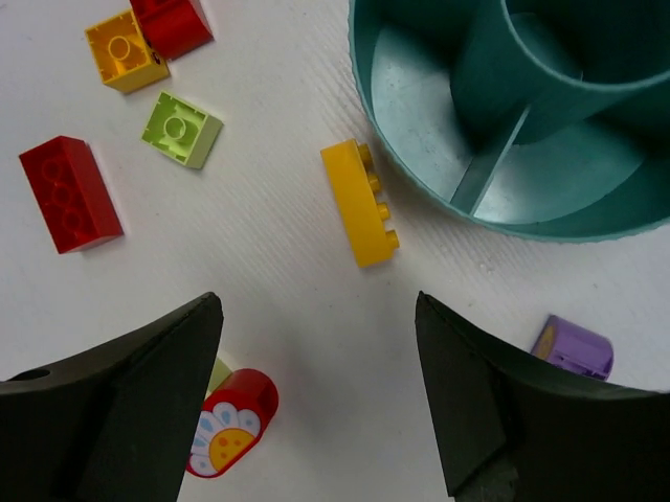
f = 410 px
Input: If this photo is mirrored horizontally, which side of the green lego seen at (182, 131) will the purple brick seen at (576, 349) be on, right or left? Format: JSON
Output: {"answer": "left"}
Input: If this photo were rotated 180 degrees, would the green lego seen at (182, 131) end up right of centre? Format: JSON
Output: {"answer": "yes"}
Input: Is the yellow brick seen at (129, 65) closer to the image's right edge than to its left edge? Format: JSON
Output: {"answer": "no"}
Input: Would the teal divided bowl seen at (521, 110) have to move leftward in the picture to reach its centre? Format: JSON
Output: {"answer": "yes"}
